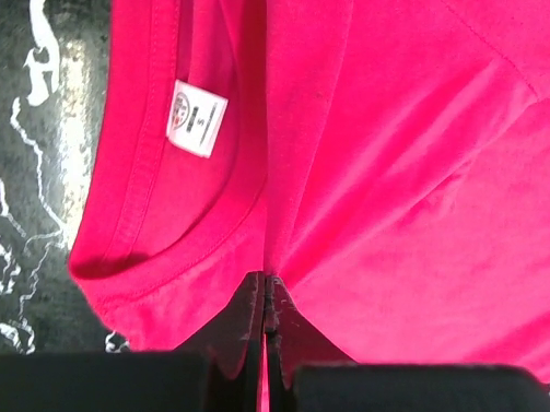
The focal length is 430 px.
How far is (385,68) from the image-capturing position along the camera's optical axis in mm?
204

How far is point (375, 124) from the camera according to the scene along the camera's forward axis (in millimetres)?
209

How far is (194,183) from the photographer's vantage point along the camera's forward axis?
0.688 feet

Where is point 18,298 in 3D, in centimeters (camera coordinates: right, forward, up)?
(-13.8, 22.3, -5.0)

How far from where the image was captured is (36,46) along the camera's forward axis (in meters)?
0.18

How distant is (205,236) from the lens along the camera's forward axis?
0.729ft

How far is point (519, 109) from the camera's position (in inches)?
8.81

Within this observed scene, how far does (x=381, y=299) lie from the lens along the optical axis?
26.5 cm

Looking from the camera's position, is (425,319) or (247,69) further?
(425,319)

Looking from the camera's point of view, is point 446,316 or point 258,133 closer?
point 258,133

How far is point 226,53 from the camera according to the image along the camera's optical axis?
7.41 inches

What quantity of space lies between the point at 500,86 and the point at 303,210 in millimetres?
117

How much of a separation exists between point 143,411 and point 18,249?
21.8cm

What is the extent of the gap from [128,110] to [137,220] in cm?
5.3

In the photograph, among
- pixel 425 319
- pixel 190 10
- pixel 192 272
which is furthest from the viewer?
pixel 425 319

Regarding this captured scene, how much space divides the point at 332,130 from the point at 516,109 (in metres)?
0.10

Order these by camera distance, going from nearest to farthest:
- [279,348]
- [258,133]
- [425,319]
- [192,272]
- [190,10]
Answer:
[279,348], [190,10], [258,133], [192,272], [425,319]

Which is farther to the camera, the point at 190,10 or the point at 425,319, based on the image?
the point at 425,319

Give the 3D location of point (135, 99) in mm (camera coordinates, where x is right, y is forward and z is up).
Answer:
(-62, 192, 47)

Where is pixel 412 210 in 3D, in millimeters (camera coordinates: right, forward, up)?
(77, 238, -3)

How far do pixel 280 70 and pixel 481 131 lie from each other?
11.2 cm

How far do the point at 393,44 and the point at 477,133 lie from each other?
0.214 ft

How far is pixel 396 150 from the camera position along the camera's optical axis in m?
0.22
